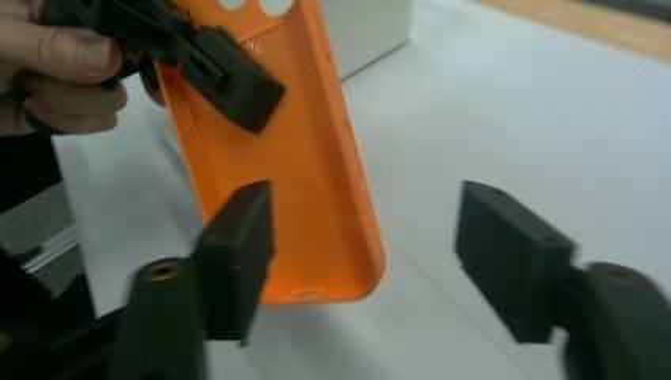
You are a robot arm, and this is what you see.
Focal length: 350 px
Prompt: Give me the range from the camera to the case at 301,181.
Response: approx. 5.7 in

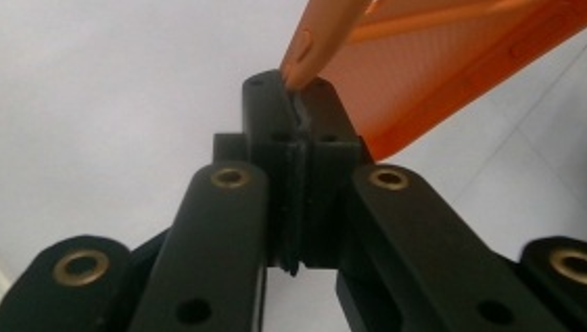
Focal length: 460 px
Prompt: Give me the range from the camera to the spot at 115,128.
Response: approx. 9.1 in

